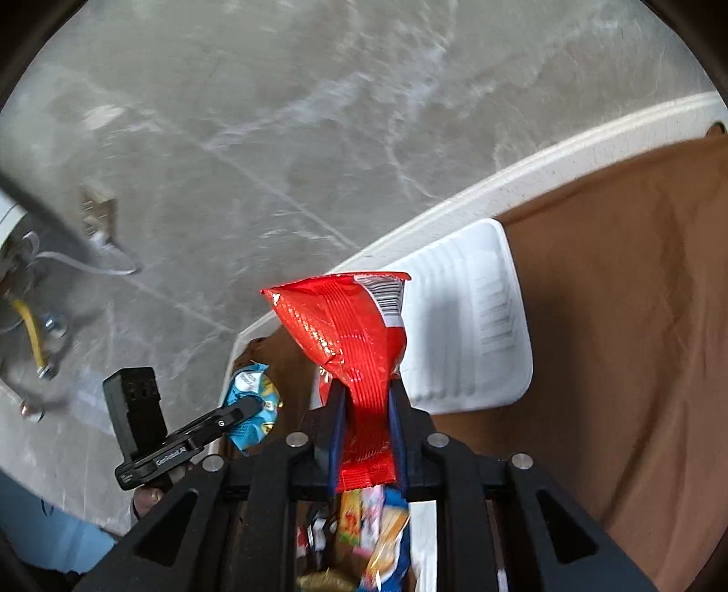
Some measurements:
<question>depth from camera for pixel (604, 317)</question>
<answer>6.7 inches</answer>
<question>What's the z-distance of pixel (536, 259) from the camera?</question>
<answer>9.7 inches</answer>
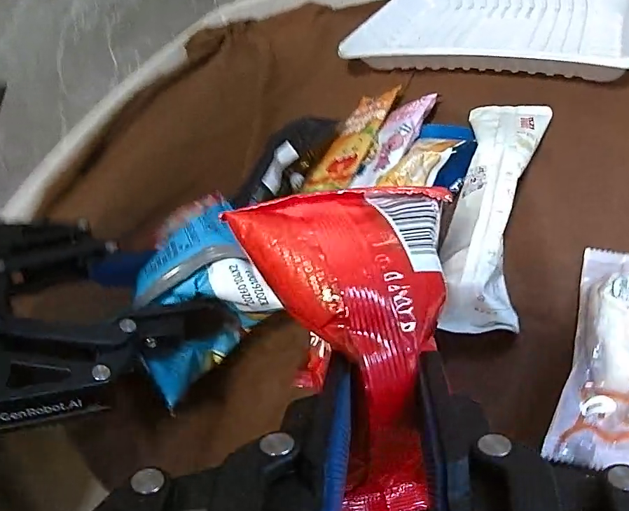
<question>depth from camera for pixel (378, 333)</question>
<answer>4.1 inches</answer>
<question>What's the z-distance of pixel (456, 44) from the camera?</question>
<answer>15.5 inches</answer>
